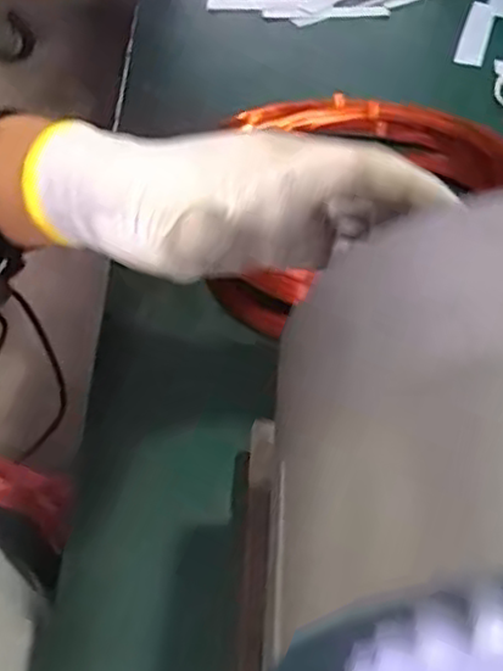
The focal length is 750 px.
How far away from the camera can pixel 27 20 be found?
1.963 m

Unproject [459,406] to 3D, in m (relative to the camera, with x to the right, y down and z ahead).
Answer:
(0.048, 0.016, 0.173)

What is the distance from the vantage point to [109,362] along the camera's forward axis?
0.421m

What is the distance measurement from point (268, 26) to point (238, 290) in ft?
1.072

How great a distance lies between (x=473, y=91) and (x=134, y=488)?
0.412 meters

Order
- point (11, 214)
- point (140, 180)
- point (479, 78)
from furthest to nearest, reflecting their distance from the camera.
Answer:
point (479, 78)
point (11, 214)
point (140, 180)

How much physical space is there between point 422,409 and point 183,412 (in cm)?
22.5

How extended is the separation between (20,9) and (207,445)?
1.911 metres

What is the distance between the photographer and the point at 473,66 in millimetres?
568

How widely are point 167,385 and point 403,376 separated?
230 millimetres

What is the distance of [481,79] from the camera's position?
22.42 inches

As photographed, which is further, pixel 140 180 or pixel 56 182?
pixel 56 182

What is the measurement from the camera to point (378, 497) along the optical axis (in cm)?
17.5

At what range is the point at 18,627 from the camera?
405 millimetres

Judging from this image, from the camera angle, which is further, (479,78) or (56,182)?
(479,78)

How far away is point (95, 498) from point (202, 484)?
0.166 ft

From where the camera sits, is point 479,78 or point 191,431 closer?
point 191,431

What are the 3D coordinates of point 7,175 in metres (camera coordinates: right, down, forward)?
(-0.112, -0.075, 0.358)

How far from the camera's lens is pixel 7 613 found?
0.402 m

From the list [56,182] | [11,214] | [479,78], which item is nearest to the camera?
[56,182]

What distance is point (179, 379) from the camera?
0.403 m

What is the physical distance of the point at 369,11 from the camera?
0.629 meters

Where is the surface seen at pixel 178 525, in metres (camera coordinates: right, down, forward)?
(-0.031, 0.082, 0.356)
